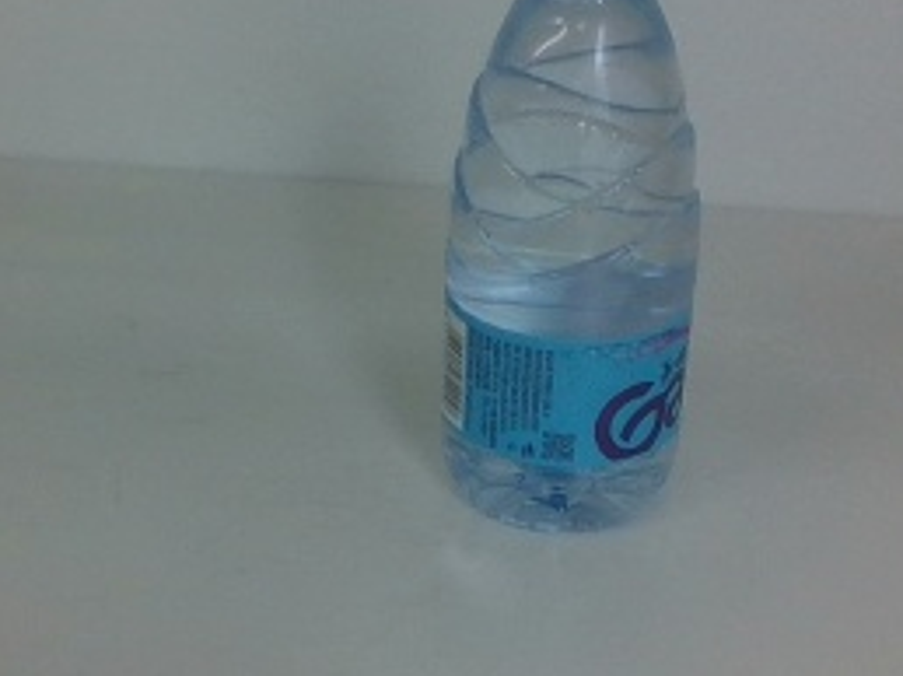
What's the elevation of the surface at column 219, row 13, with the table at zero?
6.8 centimetres
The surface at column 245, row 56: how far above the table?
5.1 centimetres
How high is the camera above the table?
25.0 centimetres
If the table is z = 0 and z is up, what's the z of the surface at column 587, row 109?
12.1 centimetres
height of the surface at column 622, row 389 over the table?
4.8 centimetres
